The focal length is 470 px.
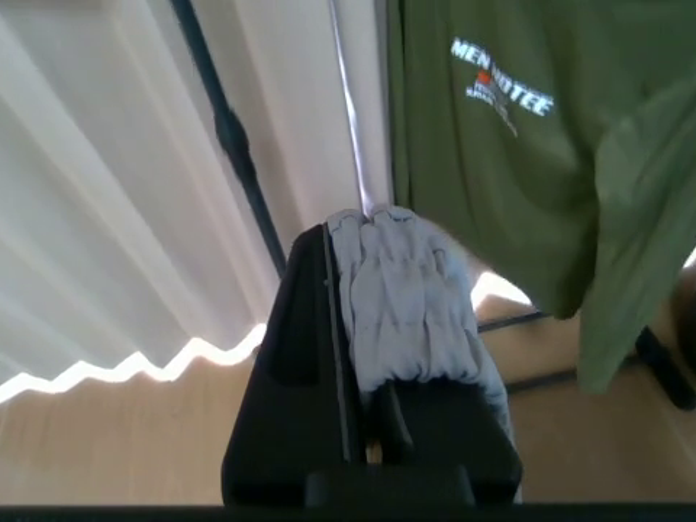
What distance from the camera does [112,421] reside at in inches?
49.35

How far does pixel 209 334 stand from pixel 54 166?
1.996ft

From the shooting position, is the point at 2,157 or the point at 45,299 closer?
the point at 2,157

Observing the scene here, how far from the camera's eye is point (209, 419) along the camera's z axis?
47.91 inches

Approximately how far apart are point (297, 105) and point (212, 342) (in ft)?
2.478

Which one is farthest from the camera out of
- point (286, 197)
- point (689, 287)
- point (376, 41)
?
point (689, 287)

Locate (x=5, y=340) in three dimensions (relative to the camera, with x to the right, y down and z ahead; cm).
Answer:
(-83.4, 19.3, 107.6)

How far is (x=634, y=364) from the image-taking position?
3.704 ft

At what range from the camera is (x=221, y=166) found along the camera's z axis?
754mm

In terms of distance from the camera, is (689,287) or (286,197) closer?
(286,197)

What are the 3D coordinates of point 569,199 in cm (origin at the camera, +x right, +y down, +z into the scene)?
(28.1, -7.9, 63.3)

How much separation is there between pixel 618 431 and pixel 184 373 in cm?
106.4

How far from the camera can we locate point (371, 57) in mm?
643

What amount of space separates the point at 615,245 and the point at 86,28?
2.208 ft

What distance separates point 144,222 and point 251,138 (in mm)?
264

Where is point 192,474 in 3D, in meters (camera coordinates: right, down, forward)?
(-0.390, 0.534, 1.146)

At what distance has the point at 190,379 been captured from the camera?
1287 millimetres

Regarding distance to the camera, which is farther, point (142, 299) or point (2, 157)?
point (142, 299)

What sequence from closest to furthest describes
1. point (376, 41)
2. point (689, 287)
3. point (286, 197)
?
point (376, 41) → point (286, 197) → point (689, 287)

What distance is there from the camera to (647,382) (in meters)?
1.106

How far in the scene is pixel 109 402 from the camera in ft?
4.215

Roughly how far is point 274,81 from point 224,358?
869mm

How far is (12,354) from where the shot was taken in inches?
44.71
